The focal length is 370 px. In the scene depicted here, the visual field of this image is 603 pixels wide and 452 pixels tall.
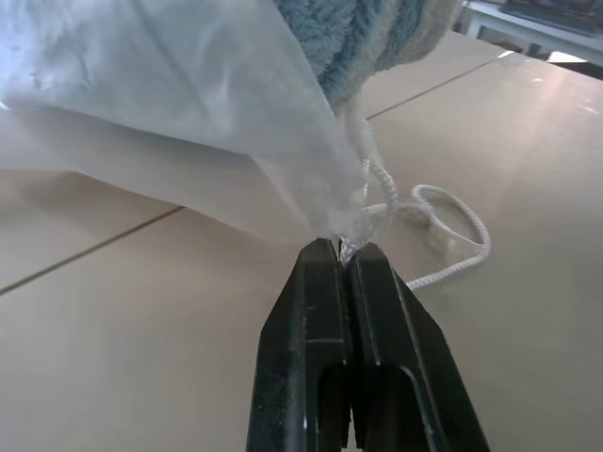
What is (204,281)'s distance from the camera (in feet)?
0.48

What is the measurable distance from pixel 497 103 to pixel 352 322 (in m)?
0.39

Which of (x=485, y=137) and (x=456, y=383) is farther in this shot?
(x=485, y=137)

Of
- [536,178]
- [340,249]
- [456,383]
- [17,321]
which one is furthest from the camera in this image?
[536,178]

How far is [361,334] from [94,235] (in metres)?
0.14

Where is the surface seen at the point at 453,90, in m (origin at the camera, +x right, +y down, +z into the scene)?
(0.157, -0.142, 0.382)

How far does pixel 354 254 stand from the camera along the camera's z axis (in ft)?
0.26

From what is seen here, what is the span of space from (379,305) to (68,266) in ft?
0.43

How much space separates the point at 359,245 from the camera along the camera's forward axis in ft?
0.26

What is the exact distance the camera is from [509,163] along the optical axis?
0.28 m

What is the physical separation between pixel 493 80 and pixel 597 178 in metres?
0.19

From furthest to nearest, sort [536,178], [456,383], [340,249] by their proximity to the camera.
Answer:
[536,178], [340,249], [456,383]

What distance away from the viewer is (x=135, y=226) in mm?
164

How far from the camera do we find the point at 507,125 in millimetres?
337

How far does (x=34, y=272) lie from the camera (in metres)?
0.14

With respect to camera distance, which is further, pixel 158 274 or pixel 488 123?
pixel 488 123

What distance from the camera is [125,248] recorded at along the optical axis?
155mm

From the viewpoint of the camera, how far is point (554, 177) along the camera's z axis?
27.8 centimetres

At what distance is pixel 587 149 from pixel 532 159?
0.241ft

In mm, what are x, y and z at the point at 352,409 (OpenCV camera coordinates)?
(9, 31, 63)

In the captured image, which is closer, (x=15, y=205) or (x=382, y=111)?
(x=15, y=205)

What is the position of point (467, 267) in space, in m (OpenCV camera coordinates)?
(0.083, 0.021, 0.186)

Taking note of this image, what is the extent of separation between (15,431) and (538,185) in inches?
12.21
